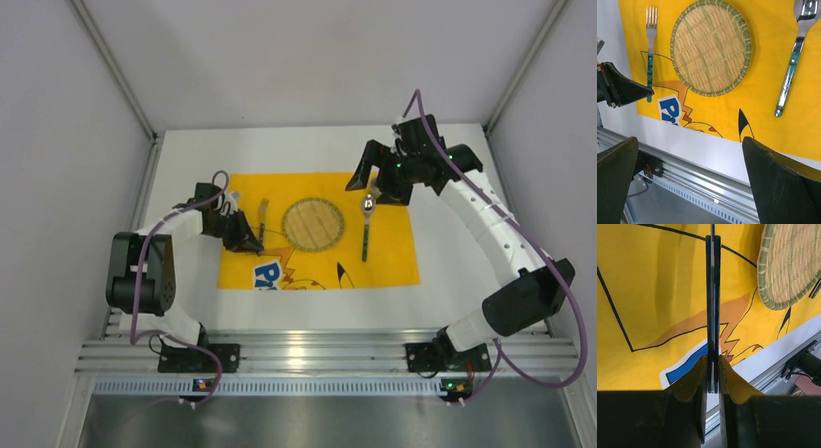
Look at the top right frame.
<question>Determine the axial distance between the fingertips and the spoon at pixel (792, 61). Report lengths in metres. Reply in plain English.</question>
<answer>The gripper's remaining advance to be level with the spoon at pixel (792, 61) is 0.168 metres.</answer>
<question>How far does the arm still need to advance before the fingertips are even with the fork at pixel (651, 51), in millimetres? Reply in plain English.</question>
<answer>Measured along the approach axis, the fingertips are short of the fork at pixel (651, 51) by 328 millimetres.</answer>
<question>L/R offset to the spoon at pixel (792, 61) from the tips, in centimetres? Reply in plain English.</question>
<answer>The off-center distance of the spoon at pixel (792, 61) from the gripper centerline is 16.0 centimetres right.</answer>
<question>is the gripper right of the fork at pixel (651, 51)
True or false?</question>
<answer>True.</answer>
